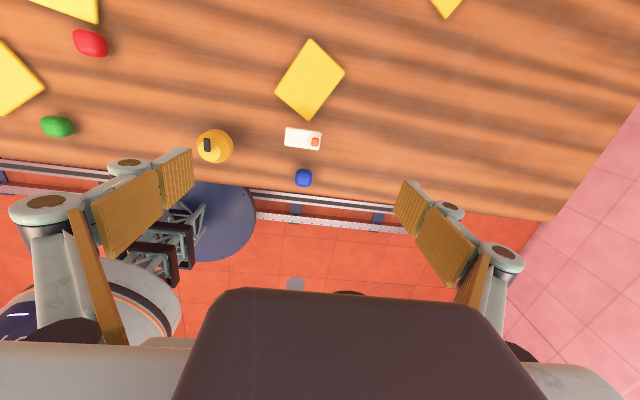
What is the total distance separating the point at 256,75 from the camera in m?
0.33

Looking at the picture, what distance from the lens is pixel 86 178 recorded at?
3.499 ft

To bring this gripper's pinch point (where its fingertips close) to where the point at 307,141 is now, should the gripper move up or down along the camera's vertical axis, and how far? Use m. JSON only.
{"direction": "up", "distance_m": 0.065}

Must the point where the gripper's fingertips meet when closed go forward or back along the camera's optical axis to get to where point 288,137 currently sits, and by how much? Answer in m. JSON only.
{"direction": "forward", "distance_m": 0.118}

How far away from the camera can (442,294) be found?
1.61m

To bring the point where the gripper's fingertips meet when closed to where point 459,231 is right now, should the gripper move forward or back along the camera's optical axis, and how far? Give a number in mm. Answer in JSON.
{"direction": "back", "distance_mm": 64}

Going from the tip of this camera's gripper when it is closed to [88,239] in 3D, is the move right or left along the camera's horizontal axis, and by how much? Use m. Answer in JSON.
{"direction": "left", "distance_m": 0.067}

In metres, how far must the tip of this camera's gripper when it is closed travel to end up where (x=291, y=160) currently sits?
0.19

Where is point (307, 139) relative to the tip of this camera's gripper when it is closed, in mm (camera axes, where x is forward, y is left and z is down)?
(120, 1, -68)

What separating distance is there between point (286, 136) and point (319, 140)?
4.5cm

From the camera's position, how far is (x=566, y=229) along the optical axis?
1245 mm

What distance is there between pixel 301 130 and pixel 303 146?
22 mm

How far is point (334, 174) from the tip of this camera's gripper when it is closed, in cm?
20.5

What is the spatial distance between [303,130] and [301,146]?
0.02 m

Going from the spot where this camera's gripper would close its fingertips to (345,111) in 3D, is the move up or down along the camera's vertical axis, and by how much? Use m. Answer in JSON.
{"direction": "up", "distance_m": 0.118}

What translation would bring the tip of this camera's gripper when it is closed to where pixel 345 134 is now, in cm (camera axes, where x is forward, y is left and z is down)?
(16.8, -5.6, -8.8)

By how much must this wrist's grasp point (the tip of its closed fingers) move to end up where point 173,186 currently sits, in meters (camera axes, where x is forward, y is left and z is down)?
(-0.041, 0.085, 0.006)

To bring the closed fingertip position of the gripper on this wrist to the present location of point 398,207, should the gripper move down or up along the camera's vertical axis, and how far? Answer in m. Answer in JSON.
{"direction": "down", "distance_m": 0.022}

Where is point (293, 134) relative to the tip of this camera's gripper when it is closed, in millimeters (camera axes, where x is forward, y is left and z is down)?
(116, 20, -74)

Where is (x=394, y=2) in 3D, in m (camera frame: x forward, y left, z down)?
(0.298, -0.094, -0.250)
